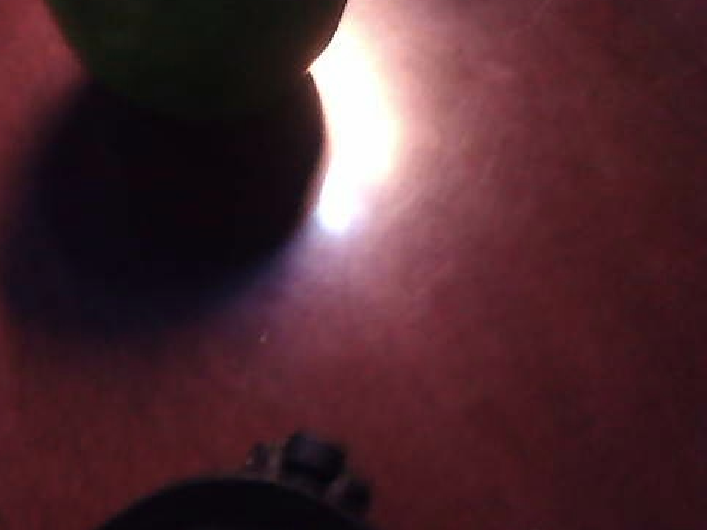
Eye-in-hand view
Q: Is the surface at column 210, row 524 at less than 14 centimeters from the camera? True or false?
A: true
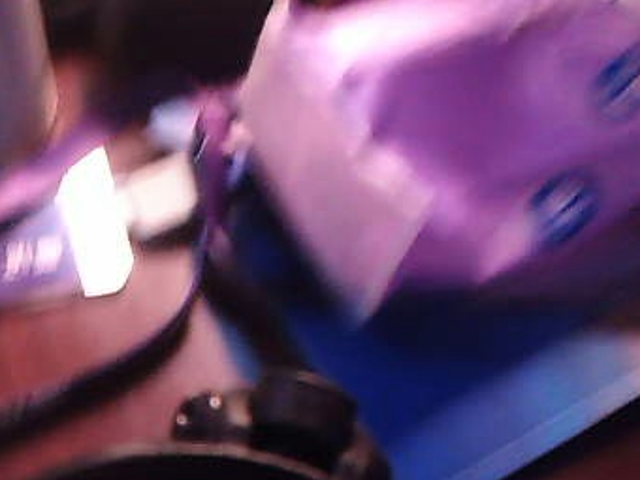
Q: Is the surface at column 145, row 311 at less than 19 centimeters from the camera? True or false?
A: false
